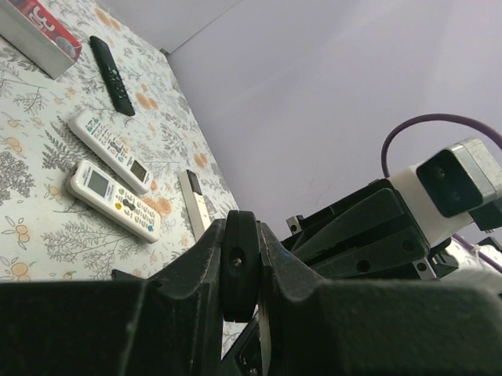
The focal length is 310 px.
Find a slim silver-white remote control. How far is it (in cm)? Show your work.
Position in the image: (86, 125)
Edge pixels: (77, 116), (149, 186)
Apparent span = sqrt((149 - 77)**2 + (186 - 116)**2) = 100 px
Physical span ~ 12.8 cm
Depth = focal length * physical span / apparent span = 310 * 12.8 / 100 = 39.7 cm
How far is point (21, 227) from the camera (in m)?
0.268
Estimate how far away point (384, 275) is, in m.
0.221
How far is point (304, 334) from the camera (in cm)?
4.2
